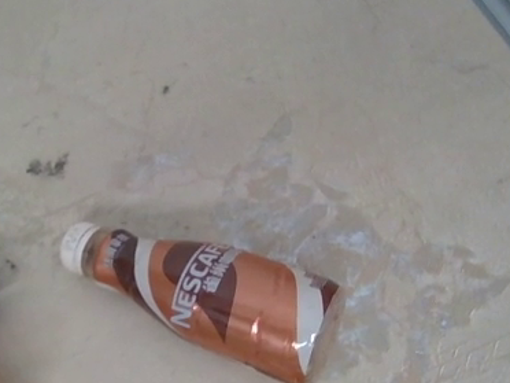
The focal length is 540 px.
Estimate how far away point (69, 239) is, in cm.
32.6
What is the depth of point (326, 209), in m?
0.338
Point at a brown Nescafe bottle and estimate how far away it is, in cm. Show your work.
Position in the image: (248, 306)
Endpoints: (179, 334), (214, 243)
Apparent size = sqrt((214 - 179)**2 + (334 - 243)**2) = 97 px
Physical size ~ 5.1 cm
Depth = focal length * physical size / apparent size = 540 * 5.1 / 97 = 28.4 cm
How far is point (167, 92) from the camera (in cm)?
38.6
